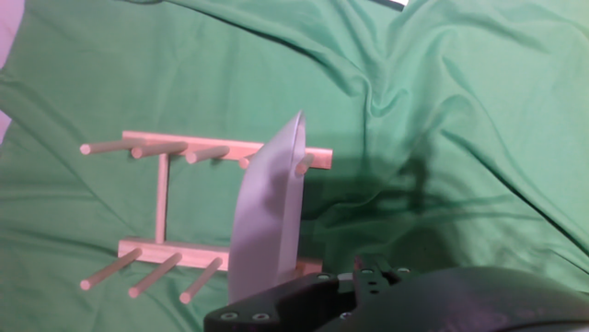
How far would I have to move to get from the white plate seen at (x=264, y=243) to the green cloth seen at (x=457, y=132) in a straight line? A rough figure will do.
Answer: 23cm
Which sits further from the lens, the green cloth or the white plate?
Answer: the green cloth
